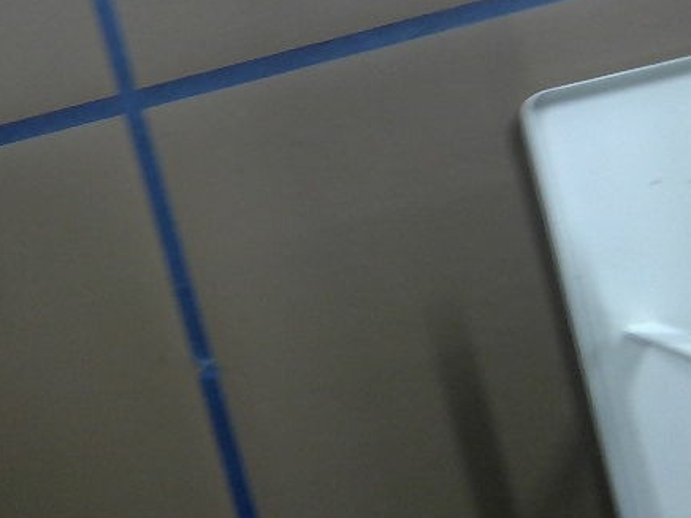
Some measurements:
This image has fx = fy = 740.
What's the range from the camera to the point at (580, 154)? 14.2 inches
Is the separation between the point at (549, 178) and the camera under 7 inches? No
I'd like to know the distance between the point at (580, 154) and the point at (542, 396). 4.6 inches
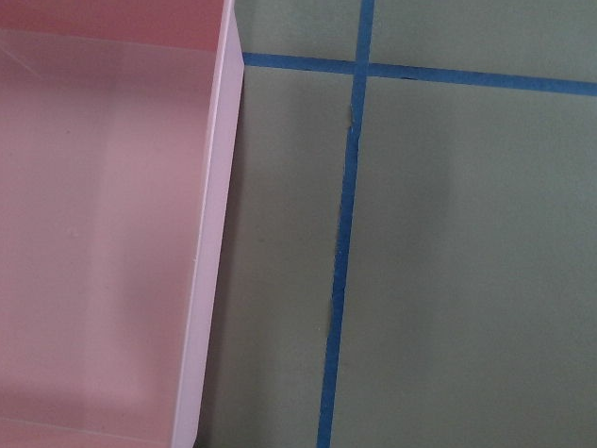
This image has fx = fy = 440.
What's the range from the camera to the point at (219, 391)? 13.3 inches
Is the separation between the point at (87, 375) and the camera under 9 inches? No
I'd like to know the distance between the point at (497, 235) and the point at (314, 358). 6.6 inches
